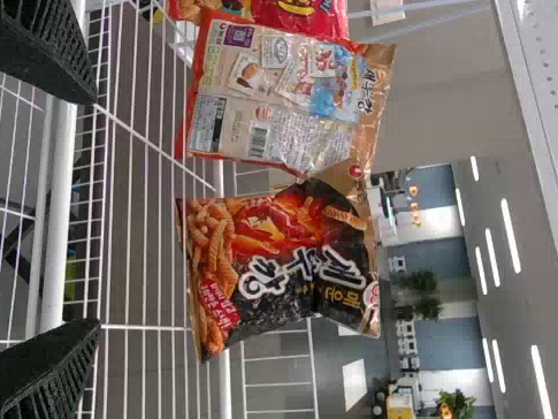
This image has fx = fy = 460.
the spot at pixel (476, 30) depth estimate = 1.549 metres.
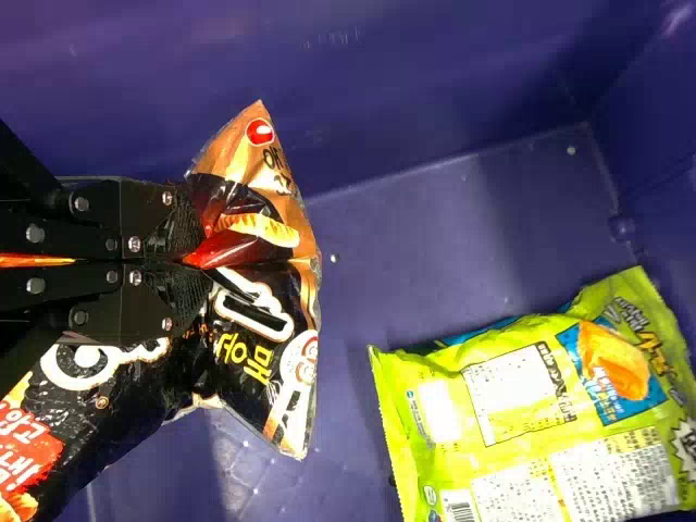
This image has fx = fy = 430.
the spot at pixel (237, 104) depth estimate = 0.184 metres.
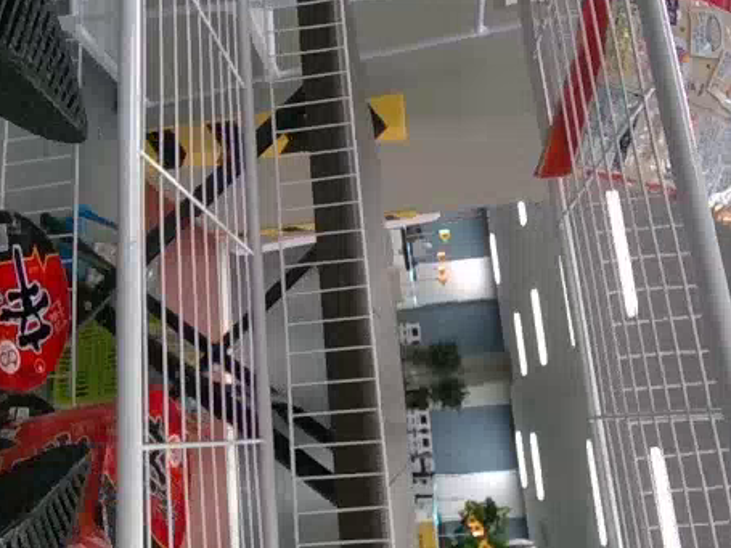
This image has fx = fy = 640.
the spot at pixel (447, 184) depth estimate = 2.123 metres.
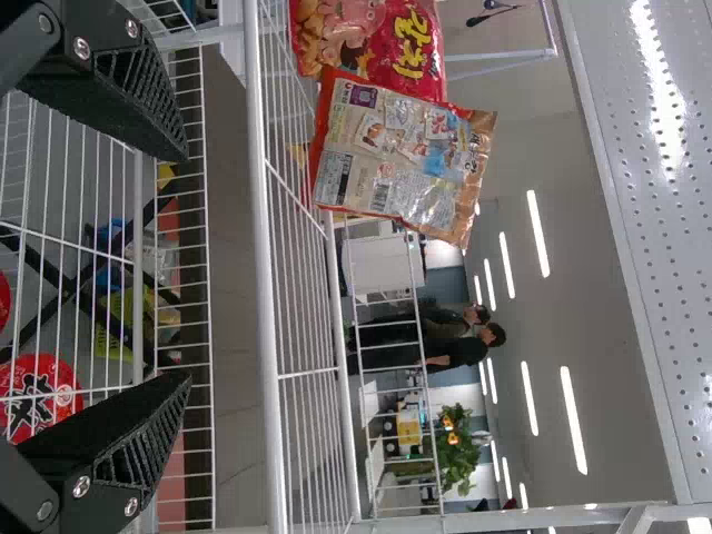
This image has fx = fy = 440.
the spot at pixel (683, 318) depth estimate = 0.491 metres.
